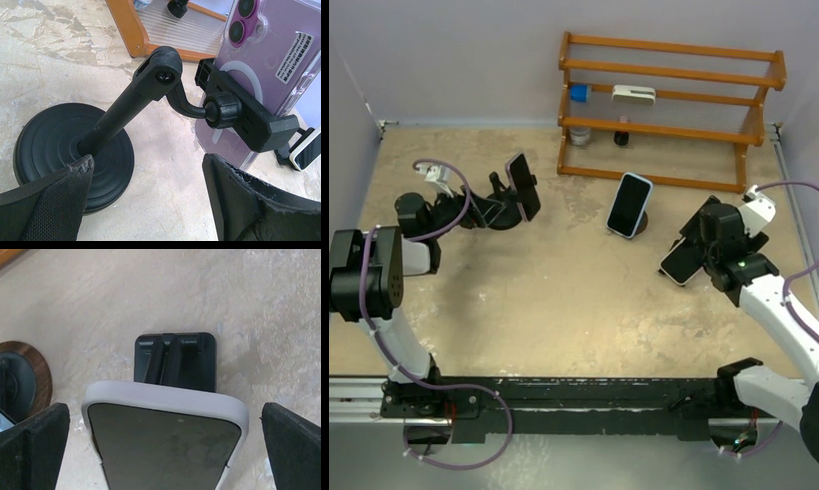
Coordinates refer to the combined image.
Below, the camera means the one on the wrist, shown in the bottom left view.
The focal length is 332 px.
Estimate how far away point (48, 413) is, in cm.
12.5
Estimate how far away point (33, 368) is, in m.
0.31
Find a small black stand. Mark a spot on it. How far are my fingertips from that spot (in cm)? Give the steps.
Where the fingertips would meet: pixel (165, 409), depth ≈ 15.0 cm
Small black stand: pixel (176, 360), depth ≈ 24.8 cm
Forward = object depth - fingertip depth = 24.8 - 15.0 = 9.8 cm
Right of the fingertips ≈ 0.7 cm
Down from the fingertips ≈ -2.7 cm
Distance = √(forward² + right² + down²) = √(9.8² + 0.7² + (-2.7)²) = 10.2 cm
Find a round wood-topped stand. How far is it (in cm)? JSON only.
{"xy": [12, 376], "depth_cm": 31.2}
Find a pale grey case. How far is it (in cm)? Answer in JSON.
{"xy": [166, 447], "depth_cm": 16.5}
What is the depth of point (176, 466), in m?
0.18
